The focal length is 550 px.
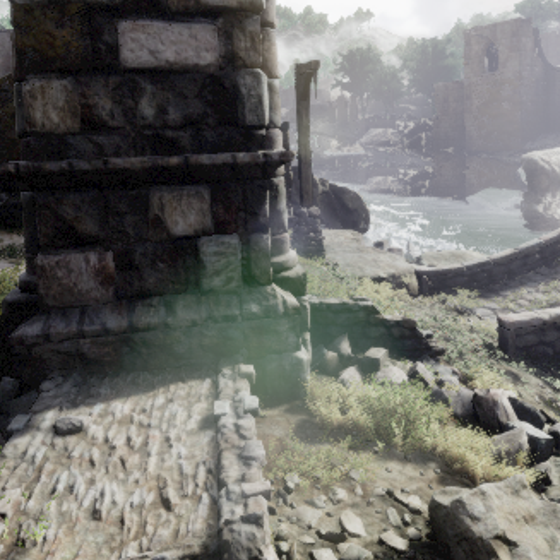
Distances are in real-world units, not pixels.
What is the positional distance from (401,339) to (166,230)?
12.5 feet

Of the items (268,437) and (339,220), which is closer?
(268,437)

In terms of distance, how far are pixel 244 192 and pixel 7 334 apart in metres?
3.15

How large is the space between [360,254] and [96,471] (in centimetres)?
1192

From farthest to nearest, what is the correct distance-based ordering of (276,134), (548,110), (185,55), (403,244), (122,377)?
(548,110)
(403,244)
(276,134)
(122,377)
(185,55)

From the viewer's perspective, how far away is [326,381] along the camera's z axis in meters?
7.20

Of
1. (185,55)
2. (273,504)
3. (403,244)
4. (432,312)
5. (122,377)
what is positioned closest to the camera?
(273,504)

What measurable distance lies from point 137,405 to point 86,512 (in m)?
1.51

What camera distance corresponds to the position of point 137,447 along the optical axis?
16.2 feet

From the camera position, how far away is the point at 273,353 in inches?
258

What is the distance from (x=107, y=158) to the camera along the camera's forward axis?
5.71 m

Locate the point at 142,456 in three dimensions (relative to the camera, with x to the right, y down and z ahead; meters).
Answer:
(-1.08, 1.35, 4.81)

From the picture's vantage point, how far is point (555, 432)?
6.67 m

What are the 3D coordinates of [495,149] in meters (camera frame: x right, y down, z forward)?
(19.55, -11.85, 47.28)

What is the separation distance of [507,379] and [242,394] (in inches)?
198

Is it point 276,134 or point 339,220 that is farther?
point 339,220

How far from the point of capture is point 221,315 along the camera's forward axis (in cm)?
632

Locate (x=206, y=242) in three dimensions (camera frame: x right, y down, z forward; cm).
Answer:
(-82, -47, 624)

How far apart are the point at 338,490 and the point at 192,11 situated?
4949 mm

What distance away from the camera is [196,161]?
5.85 meters

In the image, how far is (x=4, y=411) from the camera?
564cm

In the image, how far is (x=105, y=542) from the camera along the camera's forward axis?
3936 millimetres

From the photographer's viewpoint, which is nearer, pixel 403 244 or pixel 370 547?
pixel 370 547
